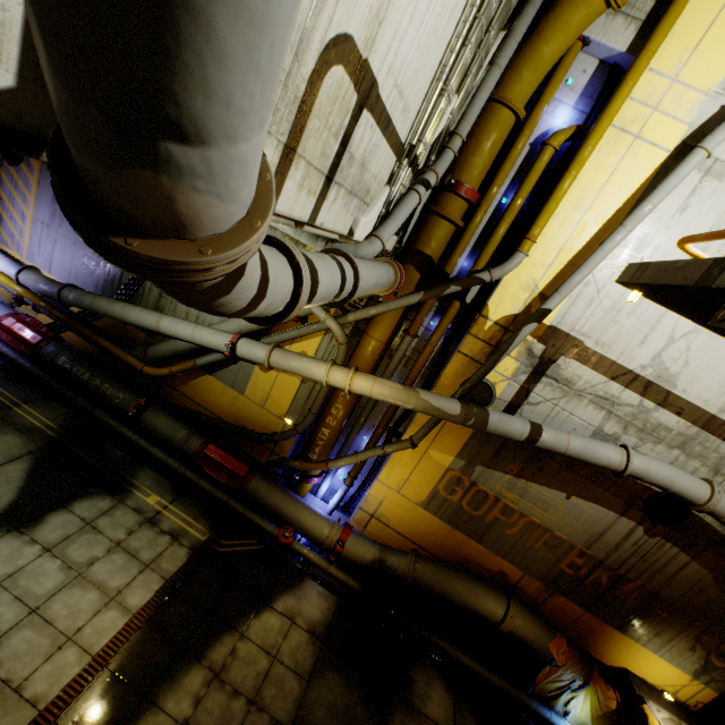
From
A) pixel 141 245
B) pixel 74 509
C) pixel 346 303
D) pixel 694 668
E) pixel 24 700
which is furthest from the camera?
pixel 694 668

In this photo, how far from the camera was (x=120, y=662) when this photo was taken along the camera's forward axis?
18.8 feet

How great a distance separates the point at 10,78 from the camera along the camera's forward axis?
116 cm

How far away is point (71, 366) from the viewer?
32.4 ft

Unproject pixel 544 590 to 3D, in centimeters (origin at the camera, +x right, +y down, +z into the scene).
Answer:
(456, 572, 909)

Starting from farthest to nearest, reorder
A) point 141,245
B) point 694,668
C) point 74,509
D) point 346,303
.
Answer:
1. point 694,668
2. point 74,509
3. point 346,303
4. point 141,245

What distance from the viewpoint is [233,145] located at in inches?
34.9

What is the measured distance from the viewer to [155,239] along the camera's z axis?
1.09 metres

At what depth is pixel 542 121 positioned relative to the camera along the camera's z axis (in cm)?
725

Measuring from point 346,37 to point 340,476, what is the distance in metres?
9.63

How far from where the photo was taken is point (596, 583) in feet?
28.5

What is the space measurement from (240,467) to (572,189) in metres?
9.68

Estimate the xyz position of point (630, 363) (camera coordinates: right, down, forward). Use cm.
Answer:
(549, 1, 743)

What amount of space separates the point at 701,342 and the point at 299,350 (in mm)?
8511

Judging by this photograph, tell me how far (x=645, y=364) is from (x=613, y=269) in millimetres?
2052

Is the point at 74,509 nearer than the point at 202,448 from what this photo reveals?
Yes

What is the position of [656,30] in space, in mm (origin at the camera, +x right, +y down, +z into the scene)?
(4777, -5403, 5891)

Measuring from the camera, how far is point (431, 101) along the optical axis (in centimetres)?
457

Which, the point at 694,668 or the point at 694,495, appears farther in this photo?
the point at 694,668

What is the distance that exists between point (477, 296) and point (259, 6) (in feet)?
26.7

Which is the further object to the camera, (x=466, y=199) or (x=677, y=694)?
(x=677, y=694)

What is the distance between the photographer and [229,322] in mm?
8883

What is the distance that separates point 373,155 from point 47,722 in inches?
332
